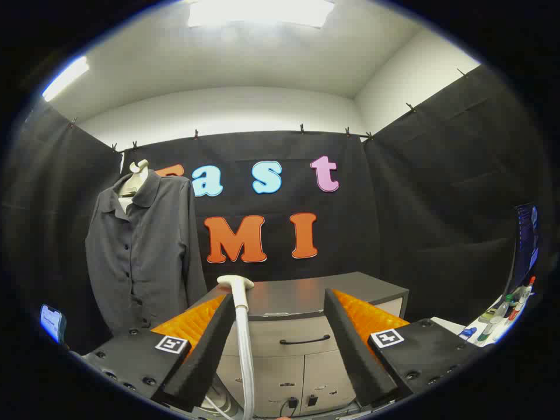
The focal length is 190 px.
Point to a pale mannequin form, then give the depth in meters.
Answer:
(135, 177), 0.543 meters

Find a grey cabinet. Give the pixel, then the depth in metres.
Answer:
[301, 338], 0.385 metres

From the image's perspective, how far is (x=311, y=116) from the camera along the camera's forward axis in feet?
6.57

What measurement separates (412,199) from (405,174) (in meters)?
0.21

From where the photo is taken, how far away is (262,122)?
1868mm

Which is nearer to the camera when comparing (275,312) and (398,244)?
(275,312)

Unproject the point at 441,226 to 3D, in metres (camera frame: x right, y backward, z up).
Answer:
(0.946, -0.819, -0.097)

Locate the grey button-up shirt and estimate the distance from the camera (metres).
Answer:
[147, 251], 0.462 metres

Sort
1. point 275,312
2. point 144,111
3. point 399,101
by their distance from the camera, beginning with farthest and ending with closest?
point 144,111
point 399,101
point 275,312

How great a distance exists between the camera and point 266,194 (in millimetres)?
1253

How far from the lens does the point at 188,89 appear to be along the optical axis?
186.7 cm

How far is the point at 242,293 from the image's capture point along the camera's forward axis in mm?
476

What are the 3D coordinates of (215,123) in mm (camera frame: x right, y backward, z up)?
(-680, -1768, 1060)

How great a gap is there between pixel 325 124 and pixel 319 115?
6.60 inches

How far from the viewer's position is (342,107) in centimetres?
214.6

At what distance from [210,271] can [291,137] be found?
1.25 m

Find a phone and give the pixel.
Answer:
(52, 322)

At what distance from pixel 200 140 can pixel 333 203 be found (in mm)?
1145

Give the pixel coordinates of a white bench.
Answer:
(450, 324)

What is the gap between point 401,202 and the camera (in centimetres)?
115.8

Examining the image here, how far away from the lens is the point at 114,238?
445 millimetres

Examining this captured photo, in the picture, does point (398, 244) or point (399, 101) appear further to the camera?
point (399, 101)
